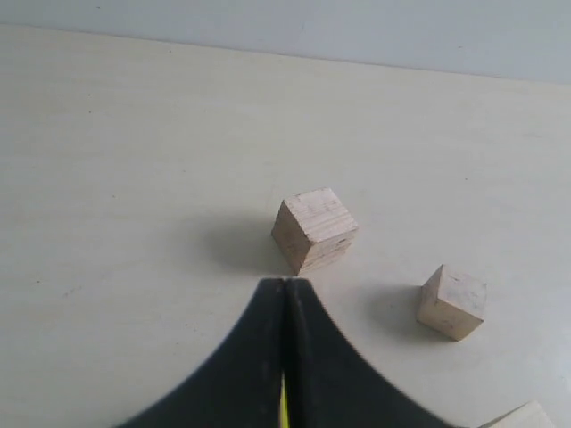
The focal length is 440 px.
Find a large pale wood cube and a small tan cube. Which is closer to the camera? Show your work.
Large pale wood cube: pixel (530, 415), depth ≈ 26.1 cm
Small tan cube: pixel (314, 231), depth ≈ 35.4 cm
Compare the depths: 26.1 < 35.4
Closer to the camera: large pale wood cube
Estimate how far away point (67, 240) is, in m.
0.35
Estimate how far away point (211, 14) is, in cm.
55.2
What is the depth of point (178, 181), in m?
0.42
